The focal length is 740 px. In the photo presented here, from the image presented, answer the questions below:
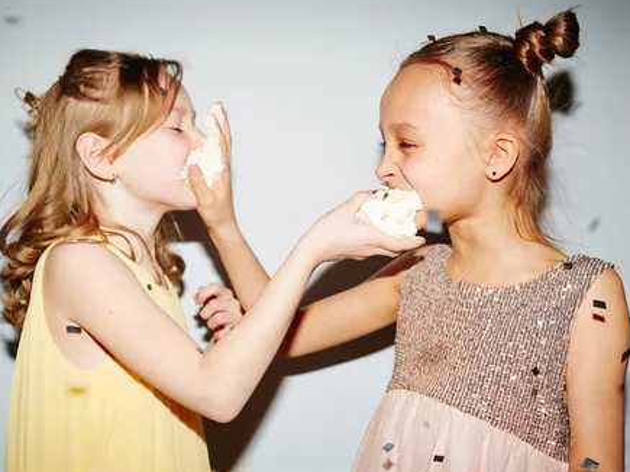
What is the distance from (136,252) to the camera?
116 cm

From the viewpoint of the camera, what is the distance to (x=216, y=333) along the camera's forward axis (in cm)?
126

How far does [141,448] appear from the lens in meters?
1.09

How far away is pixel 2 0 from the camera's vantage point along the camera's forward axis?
4.40 ft

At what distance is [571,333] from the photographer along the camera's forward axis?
107 centimetres

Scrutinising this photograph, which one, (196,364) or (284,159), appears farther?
(284,159)

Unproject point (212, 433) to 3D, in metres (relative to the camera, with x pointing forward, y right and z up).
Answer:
(1.39, -0.19, -0.37)

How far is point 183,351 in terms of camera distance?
1.04 m

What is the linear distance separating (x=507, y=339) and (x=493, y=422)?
12 centimetres

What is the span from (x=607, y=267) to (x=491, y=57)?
37cm

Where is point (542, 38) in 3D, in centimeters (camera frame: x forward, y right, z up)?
(113, 34, 30)

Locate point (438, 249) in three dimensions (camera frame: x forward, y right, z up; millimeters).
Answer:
(1290, 215, -24)

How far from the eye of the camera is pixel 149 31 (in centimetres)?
136

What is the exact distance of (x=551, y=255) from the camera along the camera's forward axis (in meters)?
1.15

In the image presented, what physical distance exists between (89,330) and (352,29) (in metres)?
0.73

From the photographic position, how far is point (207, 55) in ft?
4.46

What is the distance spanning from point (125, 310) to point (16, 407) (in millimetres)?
274

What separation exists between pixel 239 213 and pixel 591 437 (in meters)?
0.71

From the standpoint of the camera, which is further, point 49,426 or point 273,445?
point 273,445

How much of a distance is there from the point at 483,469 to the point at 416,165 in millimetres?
459
